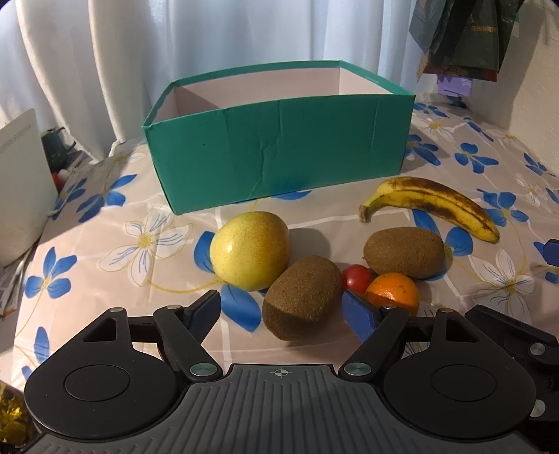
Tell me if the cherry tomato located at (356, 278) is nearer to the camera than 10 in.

Yes.

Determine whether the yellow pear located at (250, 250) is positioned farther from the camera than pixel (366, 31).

No.

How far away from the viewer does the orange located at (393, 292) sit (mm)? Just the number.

160

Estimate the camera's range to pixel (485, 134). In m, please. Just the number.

0.416

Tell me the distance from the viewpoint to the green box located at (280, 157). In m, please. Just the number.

0.252

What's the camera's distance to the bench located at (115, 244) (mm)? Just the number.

251

